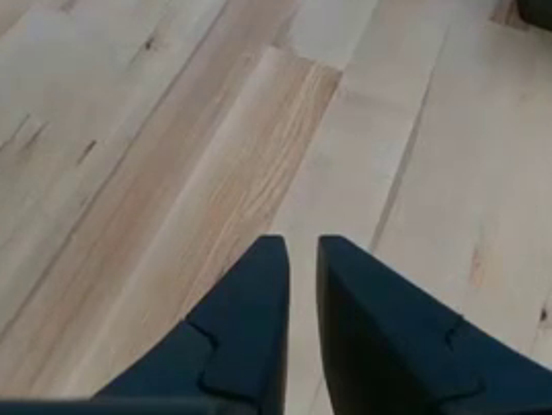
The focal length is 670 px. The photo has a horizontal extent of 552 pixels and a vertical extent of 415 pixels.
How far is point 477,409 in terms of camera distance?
0.189 ft

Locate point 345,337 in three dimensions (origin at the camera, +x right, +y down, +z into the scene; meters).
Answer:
(0.009, 0.017, 0.088)

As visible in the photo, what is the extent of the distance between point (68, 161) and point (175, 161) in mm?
50

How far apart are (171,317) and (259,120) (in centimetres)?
11.2

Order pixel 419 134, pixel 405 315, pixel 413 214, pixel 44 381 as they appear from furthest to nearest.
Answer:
pixel 419 134, pixel 413 214, pixel 44 381, pixel 405 315

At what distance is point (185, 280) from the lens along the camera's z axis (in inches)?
11.03

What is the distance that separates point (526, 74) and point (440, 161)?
0.086 metres

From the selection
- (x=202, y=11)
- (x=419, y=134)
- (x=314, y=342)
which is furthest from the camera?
(x=202, y=11)

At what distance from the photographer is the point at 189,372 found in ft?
0.209

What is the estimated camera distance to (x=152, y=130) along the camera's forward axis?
12.63 inches

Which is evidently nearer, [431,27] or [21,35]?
[21,35]

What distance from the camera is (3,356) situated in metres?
0.255

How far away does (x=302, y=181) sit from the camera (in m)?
0.313

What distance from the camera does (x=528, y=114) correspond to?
0.352 meters

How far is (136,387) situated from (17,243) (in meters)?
0.240

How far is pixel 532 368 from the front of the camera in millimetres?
66

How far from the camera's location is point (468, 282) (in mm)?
294

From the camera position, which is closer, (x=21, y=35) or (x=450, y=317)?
(x=450, y=317)

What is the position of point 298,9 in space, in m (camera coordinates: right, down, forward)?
(0.013, -0.115, 0.378)

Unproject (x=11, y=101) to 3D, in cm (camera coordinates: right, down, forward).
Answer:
(-13.2, -5.3, 32.2)

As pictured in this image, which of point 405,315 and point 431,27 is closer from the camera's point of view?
point 405,315

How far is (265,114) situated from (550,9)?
17.8 cm

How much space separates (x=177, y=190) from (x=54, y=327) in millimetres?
81
